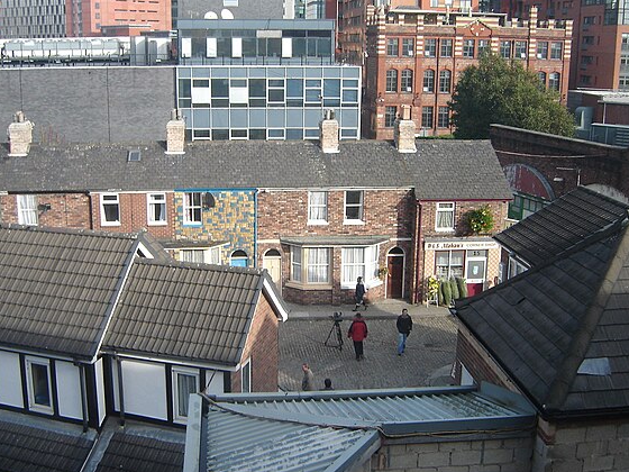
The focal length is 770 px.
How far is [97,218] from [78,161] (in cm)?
251

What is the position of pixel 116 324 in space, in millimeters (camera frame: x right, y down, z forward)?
(-3919, 1743, 15197)

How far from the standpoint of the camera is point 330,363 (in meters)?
25.0

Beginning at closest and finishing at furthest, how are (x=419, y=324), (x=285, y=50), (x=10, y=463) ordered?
(x=10, y=463) < (x=419, y=324) < (x=285, y=50)

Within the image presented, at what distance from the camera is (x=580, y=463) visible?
33.4 feet

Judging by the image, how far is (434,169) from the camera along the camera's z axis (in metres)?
31.4

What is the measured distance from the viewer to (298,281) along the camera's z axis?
101 ft

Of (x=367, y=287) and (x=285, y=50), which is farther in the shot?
(x=285, y=50)

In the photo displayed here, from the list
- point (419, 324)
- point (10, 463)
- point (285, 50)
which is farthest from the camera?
point (285, 50)

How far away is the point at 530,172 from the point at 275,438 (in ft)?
108

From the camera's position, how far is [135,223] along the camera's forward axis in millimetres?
29862

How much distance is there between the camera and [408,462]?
10.0m

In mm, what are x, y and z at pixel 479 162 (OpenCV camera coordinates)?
(6766, -3027, 31897)

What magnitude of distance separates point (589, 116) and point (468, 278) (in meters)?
38.2

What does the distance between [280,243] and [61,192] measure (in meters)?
8.63

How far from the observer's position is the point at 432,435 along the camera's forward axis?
10.00 metres

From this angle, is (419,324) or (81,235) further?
(419,324)

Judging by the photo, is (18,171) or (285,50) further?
(285,50)

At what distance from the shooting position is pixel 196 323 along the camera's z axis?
49.1ft

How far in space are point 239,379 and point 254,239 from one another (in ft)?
50.8

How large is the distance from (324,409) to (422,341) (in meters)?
16.5

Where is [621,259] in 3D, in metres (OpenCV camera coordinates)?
(4.57, 0.34, 11.60)

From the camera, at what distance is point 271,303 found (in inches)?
685
